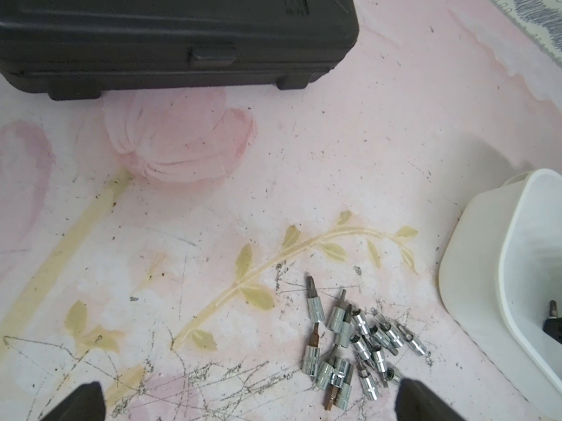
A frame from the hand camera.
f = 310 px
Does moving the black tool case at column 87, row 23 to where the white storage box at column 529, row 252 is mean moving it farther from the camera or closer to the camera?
Farther
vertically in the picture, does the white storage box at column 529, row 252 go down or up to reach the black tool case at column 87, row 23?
Up
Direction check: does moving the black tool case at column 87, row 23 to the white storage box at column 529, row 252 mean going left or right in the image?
Right
